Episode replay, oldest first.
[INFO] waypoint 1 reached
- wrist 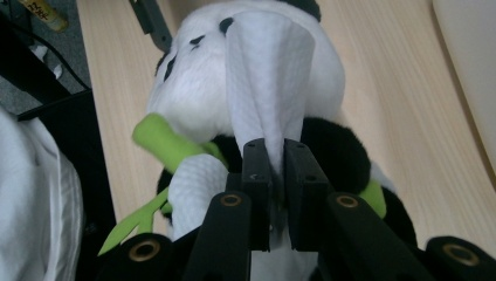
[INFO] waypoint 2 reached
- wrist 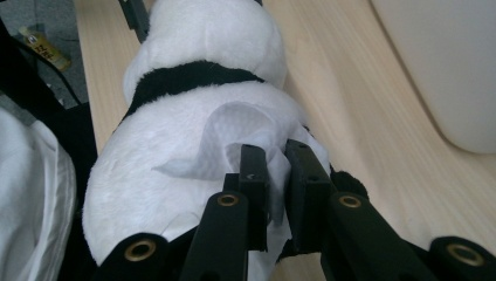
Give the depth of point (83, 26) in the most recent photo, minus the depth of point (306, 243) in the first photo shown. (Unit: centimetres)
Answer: 24.6 centimeters.
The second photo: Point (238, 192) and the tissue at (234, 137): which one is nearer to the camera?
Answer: Point (238, 192).
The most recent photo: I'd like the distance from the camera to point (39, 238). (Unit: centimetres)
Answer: Around 27.5 centimeters.
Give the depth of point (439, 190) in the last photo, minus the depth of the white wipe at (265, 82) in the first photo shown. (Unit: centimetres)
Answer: 13.1 centimeters.
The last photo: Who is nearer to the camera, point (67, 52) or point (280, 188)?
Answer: Point (280, 188).
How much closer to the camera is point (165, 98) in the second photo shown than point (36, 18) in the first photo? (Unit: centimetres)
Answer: 90.6 centimeters.
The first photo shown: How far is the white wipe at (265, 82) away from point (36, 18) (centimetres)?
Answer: Around 138.0 centimeters.
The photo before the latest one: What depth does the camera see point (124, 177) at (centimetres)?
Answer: Around 23.2 centimeters.
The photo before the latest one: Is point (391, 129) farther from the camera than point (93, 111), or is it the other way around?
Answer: Point (93, 111).
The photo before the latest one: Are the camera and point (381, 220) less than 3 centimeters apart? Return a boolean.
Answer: False
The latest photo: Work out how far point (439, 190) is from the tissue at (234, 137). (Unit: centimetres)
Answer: Around 22.0 centimeters.
